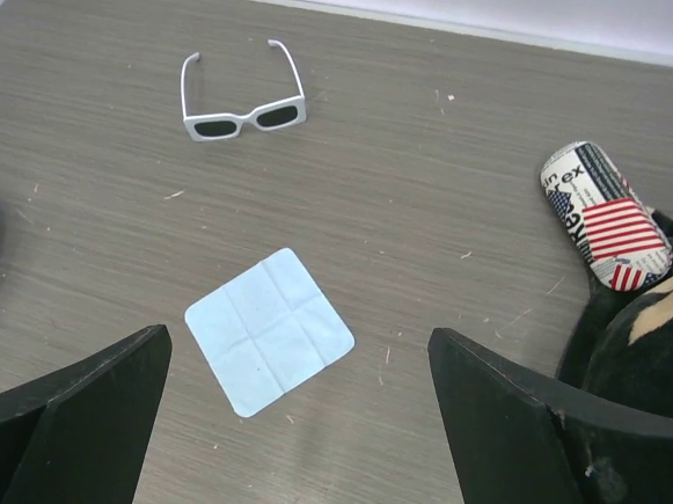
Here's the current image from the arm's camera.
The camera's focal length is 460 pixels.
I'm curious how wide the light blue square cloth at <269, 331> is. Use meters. 0.137
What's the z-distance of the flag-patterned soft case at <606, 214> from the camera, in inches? 16.7
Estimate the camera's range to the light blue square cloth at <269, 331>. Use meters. 0.473
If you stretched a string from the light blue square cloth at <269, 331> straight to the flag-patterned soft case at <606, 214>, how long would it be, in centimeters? 34.4
